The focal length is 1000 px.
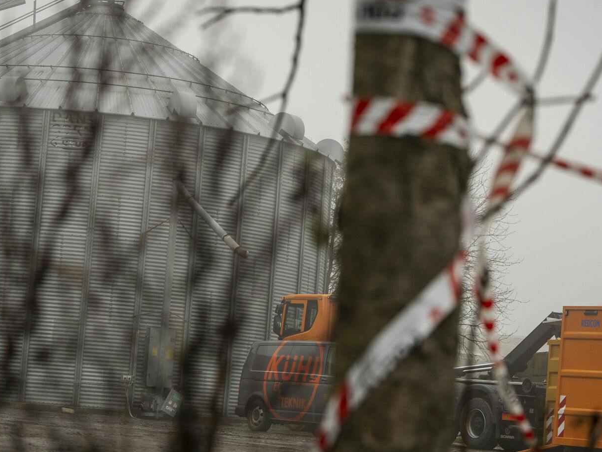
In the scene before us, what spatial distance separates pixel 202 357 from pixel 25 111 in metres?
0.87

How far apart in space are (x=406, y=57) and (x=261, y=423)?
18.4 metres

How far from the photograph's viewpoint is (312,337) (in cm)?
2039

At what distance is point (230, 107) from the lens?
2667 millimetres

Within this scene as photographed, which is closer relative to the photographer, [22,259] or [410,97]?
[410,97]

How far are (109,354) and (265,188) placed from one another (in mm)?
772

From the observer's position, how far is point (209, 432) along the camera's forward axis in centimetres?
238

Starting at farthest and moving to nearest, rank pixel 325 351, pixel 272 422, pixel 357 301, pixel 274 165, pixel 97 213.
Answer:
1. pixel 272 422
2. pixel 325 351
3. pixel 274 165
4. pixel 97 213
5. pixel 357 301

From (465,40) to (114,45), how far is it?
43.4 inches

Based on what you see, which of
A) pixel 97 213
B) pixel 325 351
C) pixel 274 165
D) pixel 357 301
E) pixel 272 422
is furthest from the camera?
pixel 272 422

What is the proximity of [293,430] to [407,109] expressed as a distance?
64.5ft

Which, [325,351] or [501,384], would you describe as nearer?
[501,384]

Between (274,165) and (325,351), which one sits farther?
(325,351)

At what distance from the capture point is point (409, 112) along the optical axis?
6.44 feet

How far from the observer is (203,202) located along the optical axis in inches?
104

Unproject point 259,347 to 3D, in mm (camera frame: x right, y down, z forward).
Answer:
(-852, 2475, 20429)

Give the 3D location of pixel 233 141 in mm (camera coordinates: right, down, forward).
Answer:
(-174, -217, 2570)

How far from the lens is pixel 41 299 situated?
8.98ft

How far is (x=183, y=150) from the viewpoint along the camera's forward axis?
270 cm

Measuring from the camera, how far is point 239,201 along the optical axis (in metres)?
2.93

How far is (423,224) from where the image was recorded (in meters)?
1.94

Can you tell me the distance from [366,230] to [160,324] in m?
1.79

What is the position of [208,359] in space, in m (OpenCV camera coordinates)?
(-0.24, 0.34, 2.58)
